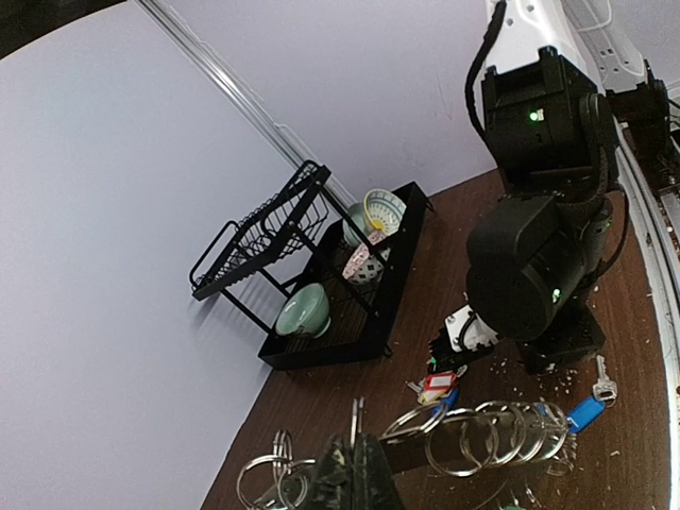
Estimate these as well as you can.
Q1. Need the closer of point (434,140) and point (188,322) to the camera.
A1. point (188,322)

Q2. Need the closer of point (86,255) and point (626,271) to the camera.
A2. point (626,271)

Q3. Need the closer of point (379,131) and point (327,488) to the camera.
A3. point (327,488)

